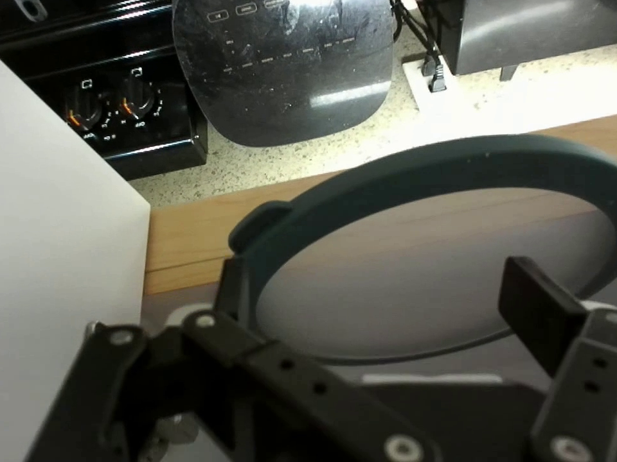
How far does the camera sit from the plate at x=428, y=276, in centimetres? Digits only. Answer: 29.7
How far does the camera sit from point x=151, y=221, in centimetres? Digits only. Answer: 30.9
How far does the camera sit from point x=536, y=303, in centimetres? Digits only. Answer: 14.1
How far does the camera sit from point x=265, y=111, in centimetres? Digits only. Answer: 61.8
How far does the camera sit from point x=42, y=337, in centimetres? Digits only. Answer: 19.5
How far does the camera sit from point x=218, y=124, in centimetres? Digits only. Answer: 62.2
